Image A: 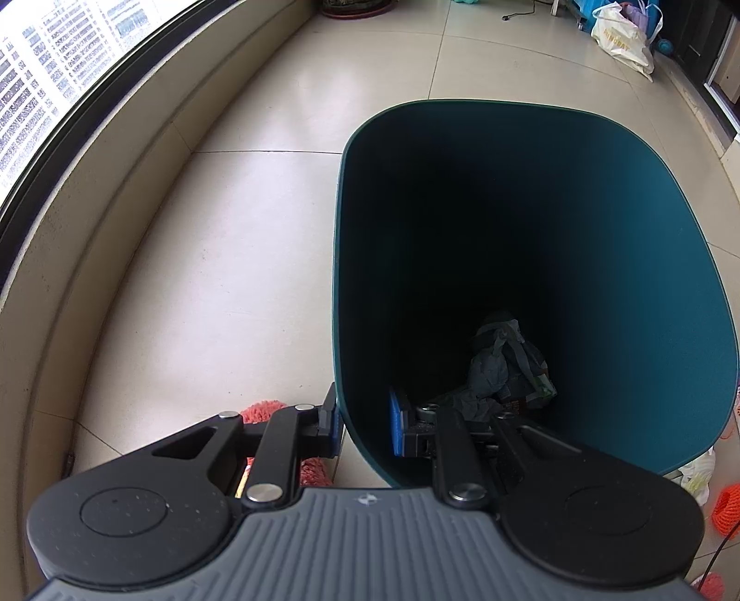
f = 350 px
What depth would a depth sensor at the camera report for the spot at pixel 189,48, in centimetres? 46.6 centimetres
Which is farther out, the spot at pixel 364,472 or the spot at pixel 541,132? the spot at pixel 364,472
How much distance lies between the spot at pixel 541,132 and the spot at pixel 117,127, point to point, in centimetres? 59.2 centimetres
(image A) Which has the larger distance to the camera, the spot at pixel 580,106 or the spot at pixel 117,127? the spot at pixel 580,106
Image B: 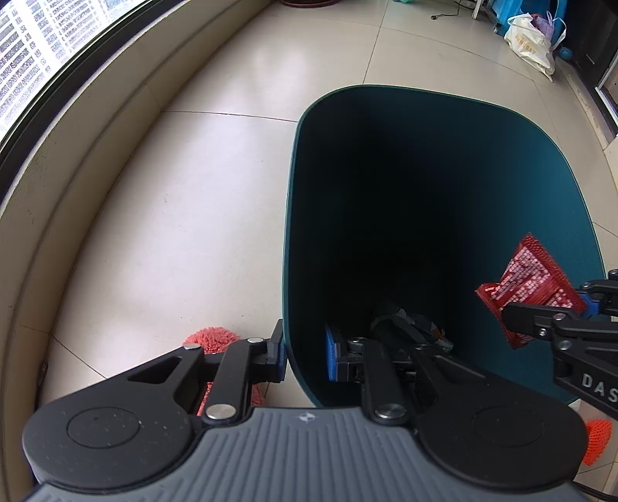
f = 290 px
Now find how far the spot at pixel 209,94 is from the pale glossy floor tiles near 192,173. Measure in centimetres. 24.3 centimetres
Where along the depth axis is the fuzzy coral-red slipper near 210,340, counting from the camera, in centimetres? 36.0 centimetres
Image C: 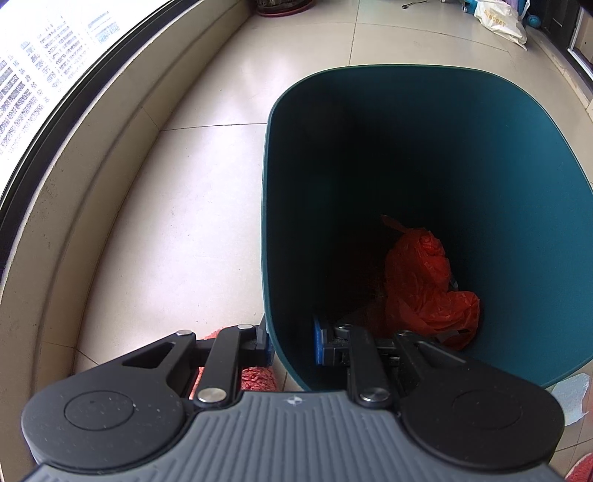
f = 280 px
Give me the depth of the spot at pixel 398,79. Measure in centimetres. 14.9 centimetres
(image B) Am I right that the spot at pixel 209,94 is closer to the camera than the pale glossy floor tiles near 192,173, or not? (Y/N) N
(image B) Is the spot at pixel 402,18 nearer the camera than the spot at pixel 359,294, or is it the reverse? the spot at pixel 359,294
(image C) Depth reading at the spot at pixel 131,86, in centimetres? 47.1 centimetres
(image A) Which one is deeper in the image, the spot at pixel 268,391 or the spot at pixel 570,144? the spot at pixel 268,391
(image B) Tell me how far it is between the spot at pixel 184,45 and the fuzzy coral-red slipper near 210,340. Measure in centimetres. 68.7 centimetres
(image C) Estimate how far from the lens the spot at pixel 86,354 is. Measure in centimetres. 39.4 centimetres
